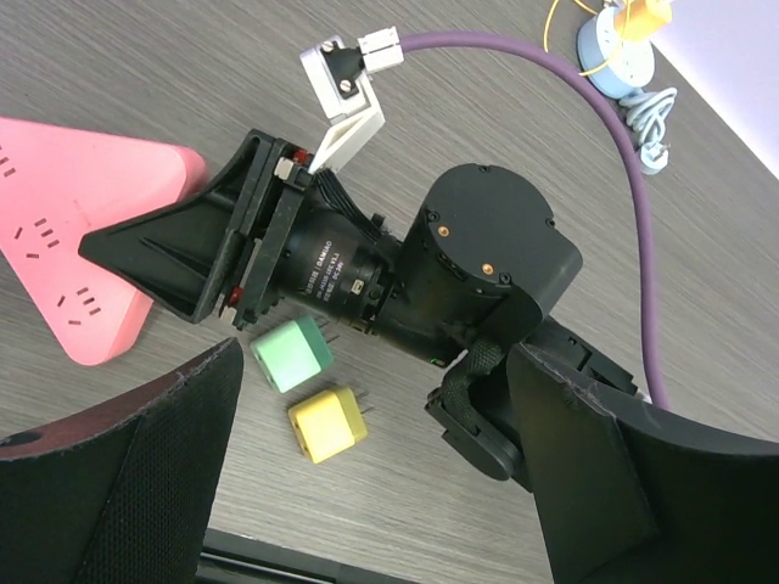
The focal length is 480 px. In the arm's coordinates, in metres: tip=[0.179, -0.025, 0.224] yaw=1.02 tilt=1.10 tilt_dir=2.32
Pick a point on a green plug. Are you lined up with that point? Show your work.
Green plug: at (293, 352)
Going straight down, the gripper lands at: (239, 362)
Gap right in the picture ≈ 0.031 m
Gap up in the picture ≈ 0.007 m
Picture right, in the arm's axes = (cos(yaw), sin(yaw)) = (cos(1.02), sin(1.02)) = (0.523, 0.852)
Picture up, in the arm's axes = (-sin(yaw), cos(yaw)) = (-0.852, 0.523)
Move = gap right × picture right + gap up × picture up = 0.031 × (0.523, 0.852) + 0.007 × (-0.852, 0.523) = (0.010, 0.030) m
New position = tip + move = (0.179, -0.025) + (0.010, 0.030) = (0.189, 0.005) m
Distance to move = √(0.010² + 0.030²) = 0.032 m
Lined up (within 0.02 m)? 0.032 ≥ 0.02, so no
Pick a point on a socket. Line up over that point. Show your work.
Socket: at (71, 183)
Going straight down, the gripper lands at: (239, 362)
Gap right in the picture ≈ -0.103 m
Gap up in the picture ≈ 0.094 m
Picture right, in the arm's axes = (cos(yaw), sin(yaw)) = (cos(1.02), sin(1.02)) = (0.523, 0.852)
Picture up, in the arm's axes = (-sin(yaw), cos(yaw)) = (-0.852, 0.523)
Move = gap right × picture right + gap up × picture up = -0.103 × (0.523, 0.852) + 0.094 × (-0.852, 0.523) = (-0.134, -0.039) m
New position = tip + move = (0.179, -0.025) + (-0.134, -0.039) = (0.045, -0.064) m
Distance to move = √((-0.134)² + (-0.039)²) = 0.140 m
Already lined up (within 0.02 m)? 0.140 ≥ 0.02, so no
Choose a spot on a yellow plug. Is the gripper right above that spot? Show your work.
Yellow plug: at (329, 422)
Going straight down, the gripper lands at: (239, 362)
Gap right in the picture ≈ 0.058 m
Gap up in the picture ≈ -0.042 m
Picture right, in the arm's axes = (cos(yaw), sin(yaw)) = (cos(1.02), sin(1.02)) = (0.523, 0.852)
Picture up, in the arm's axes = (-sin(yaw), cos(yaw)) = (-0.852, 0.523)
Move = gap right × picture right + gap up × picture up = 0.058 × (0.523, 0.852) + (-0.042) × (-0.852, 0.523) = (0.066, 0.027) m
New position = tip + move = (0.179, -0.025) + (0.066, 0.027) = (0.245, 0.002) m
Distance to move = √(0.066² + 0.027²) = 0.071 m
Lined up (within 0.02 m)? 0.071 ≥ 0.02, so no
